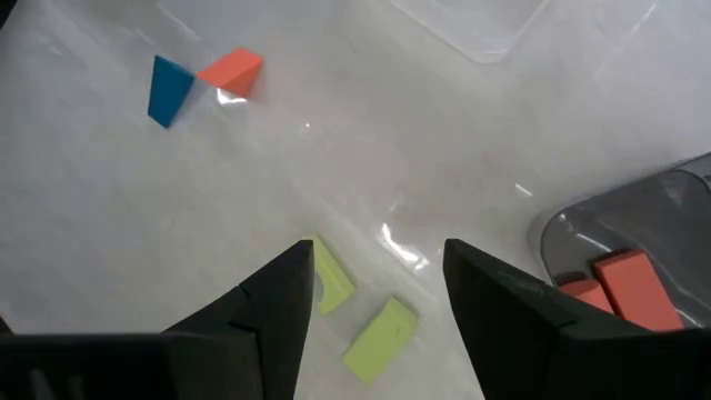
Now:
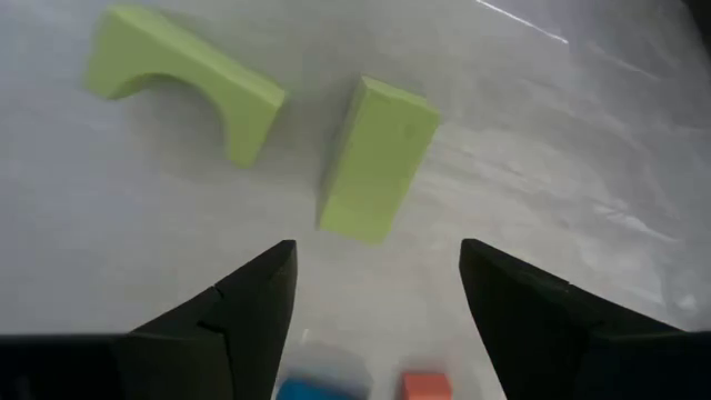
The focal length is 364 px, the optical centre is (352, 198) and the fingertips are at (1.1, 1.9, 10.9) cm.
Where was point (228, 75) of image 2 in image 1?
[334, 277]
